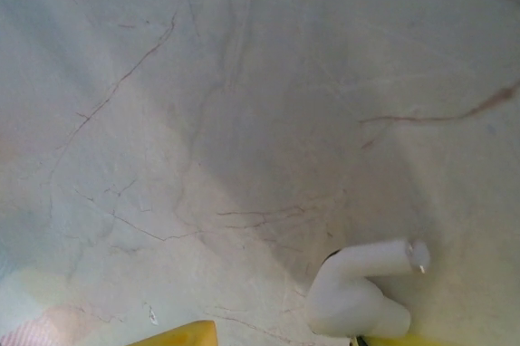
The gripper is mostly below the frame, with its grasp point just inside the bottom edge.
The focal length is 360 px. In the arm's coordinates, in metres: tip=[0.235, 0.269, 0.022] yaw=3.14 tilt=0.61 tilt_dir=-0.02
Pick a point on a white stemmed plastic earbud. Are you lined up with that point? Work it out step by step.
White stemmed plastic earbud: pixel (347, 305)
Going straight down, the gripper lands at: (306, 313)
Gap right in the image ≈ 0.015 m
Gap up in the image ≈ 0.016 m
Image right, in the arm's axes = (cos(yaw), sin(yaw)) = (cos(3.14), sin(3.14)) = (-1.000, 0.002)
Image up, in the arm's axes = (-sin(yaw), cos(yaw)) = (-0.002, -1.000)
Move = gap right · image right + gap up · image up = 0.015 · (-1.000, 0.002) + 0.016 · (-0.002, -1.000) = (-0.015, -0.016) m
Target = tip + move = (0.235, 0.269) + (-0.015, -0.016) = (0.220, 0.253) m
Length of the move = √((-0.015)² + (-0.016)²) = 0.022 m
Lined up (within 0.02 m)? 0.022 ≥ 0.02, so no
